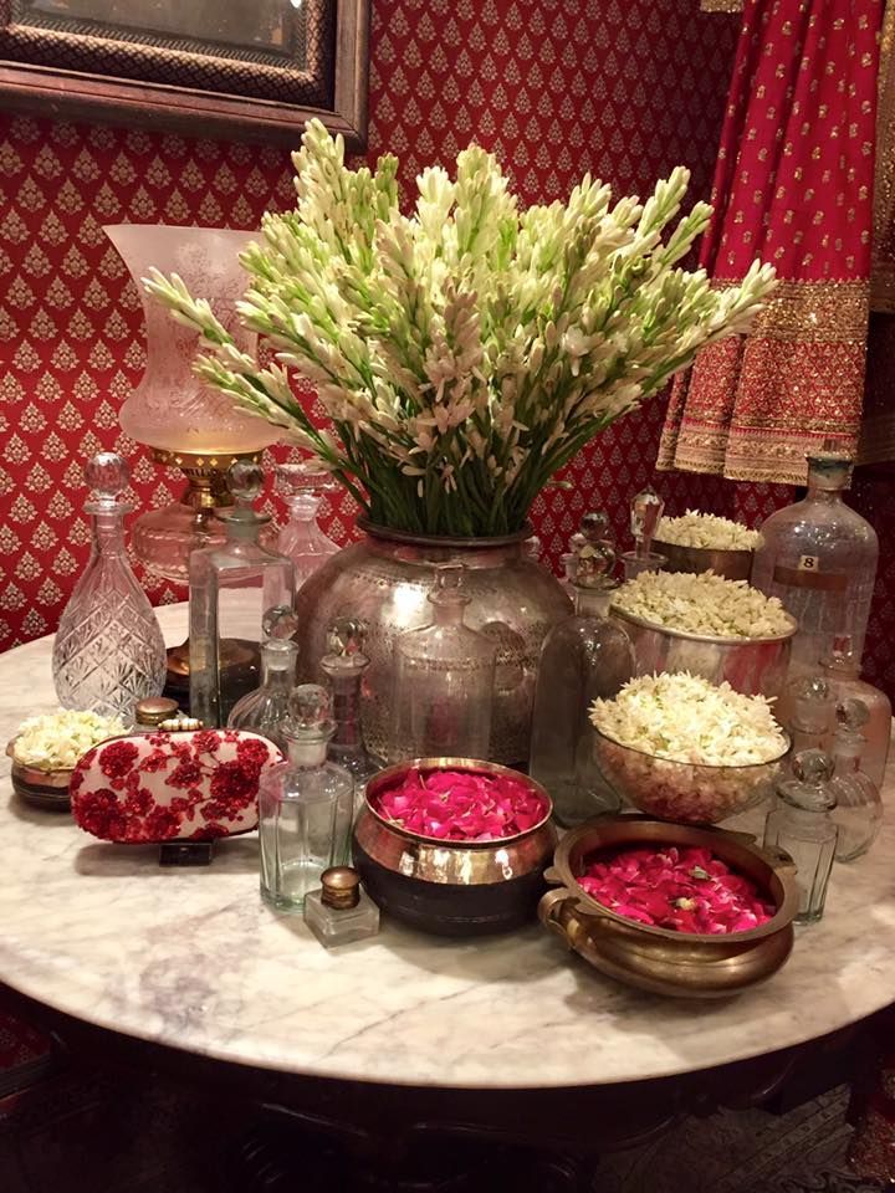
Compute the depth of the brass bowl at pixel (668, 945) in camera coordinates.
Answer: 139.8 cm
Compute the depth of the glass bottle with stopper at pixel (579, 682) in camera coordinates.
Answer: 169.0 cm
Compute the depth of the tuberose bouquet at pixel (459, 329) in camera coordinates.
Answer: 152.2 cm
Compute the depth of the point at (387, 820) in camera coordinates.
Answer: 148.6 cm
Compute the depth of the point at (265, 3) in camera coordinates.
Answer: 235.1 cm
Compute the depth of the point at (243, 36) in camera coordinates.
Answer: 234.6 cm
